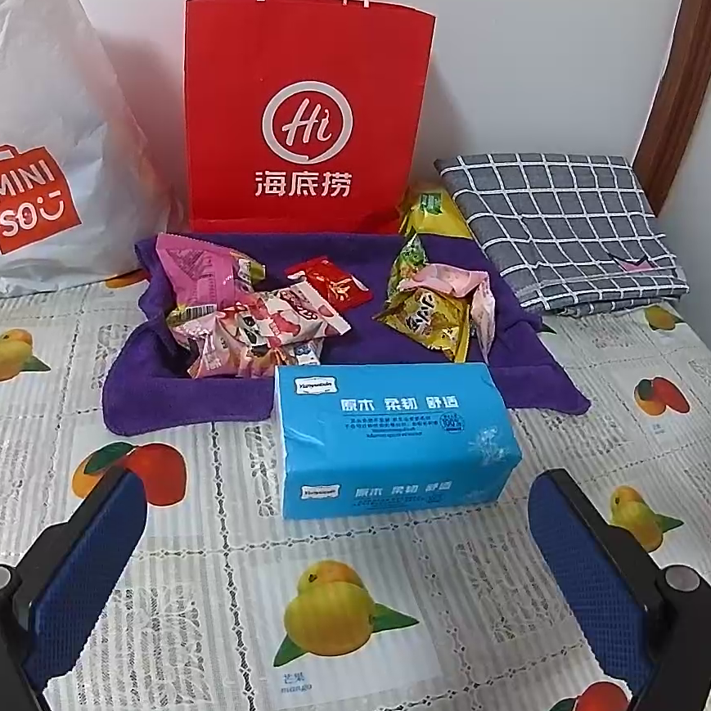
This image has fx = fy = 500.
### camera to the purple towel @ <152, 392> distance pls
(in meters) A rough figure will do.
approx. 0.34 m

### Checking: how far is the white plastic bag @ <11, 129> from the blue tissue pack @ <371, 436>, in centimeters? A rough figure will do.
approx. 37 cm

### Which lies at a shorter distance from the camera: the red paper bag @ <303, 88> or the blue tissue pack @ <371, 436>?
the blue tissue pack

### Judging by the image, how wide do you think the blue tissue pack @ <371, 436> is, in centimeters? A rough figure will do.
approx. 10 cm

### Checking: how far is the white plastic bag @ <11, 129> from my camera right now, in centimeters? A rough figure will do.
approx. 32 cm

